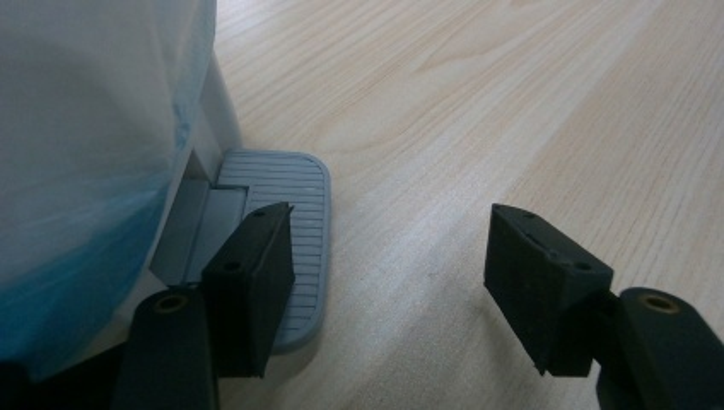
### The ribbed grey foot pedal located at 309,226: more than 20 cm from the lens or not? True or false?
False

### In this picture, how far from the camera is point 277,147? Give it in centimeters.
The depth is 15.5 cm.

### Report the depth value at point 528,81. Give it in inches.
6.9 in from the camera.

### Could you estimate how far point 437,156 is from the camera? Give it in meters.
Somewhere near 0.148 m.

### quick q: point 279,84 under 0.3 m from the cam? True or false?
True

